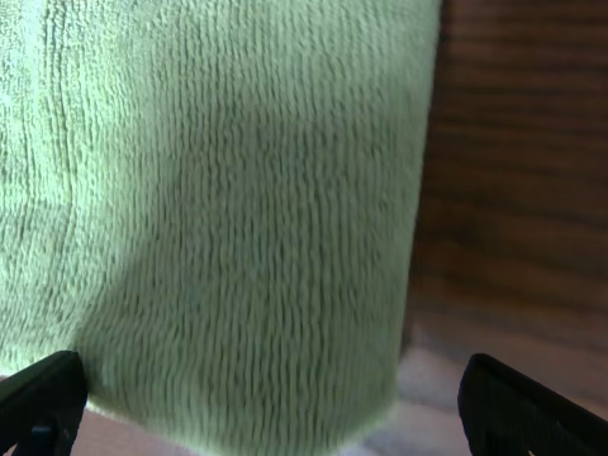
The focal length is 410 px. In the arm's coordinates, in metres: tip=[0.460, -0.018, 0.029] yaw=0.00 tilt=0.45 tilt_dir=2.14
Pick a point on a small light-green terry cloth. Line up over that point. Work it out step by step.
Small light-green terry cloth: at (176, 190)
Going straight down, the gripper lands at: (263, 374)
Gap right in the image ~ -0.022 m
Gap up in the image ~ 0.042 m
Image right, in the arm's axes = (cos(yaw), sin(yaw)) = (cos(0.00), sin(0.00)) = (1.000, 0.000)
Image up, in the arm's axes = (-sin(yaw), cos(yaw)) = (0.000, 1.000)
Move = gap right * image right + gap up * image up = -0.022 * (1.000, 0.000) + 0.042 * (0.000, 1.000) = (-0.022, 0.042) m
Goal = tip + move = (0.460, -0.018) + (-0.022, 0.042) = (0.438, 0.024) m
Distance to move = sqrt((-0.022)**2 + 0.042**2) = 0.047 m
Lined up to begin with (within 0.02 m)? 0.047 >= 0.02, so no
